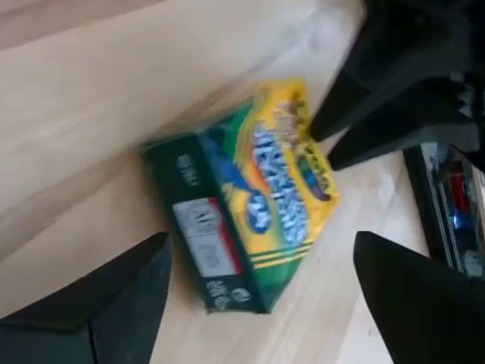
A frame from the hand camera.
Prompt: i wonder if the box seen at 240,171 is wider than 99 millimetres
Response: no

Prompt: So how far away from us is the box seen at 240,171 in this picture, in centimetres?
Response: 13.4

